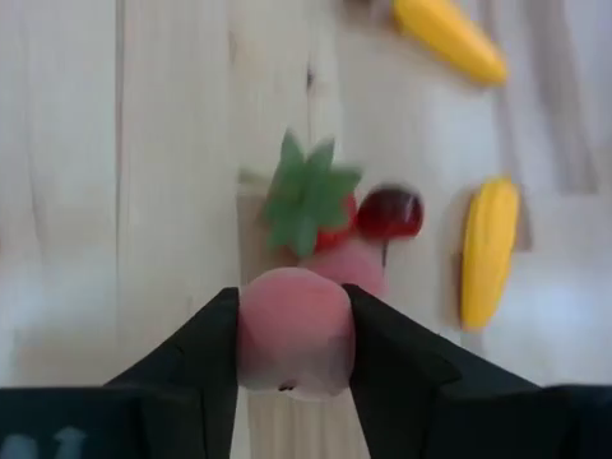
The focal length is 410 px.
Prompt: Is the dark cherry located at column 392, row 209 still farther away than 99 millimetres along the line the tool tip is pointing? True or false?
Response: False

Prompt: Please tell me how far I should go up or down in the gripper's own frame to center on the dark cherry located at column 392, row 209. (in millimeters) No need to be exact. Write numbers in words.
Response: Thirteen millimetres up

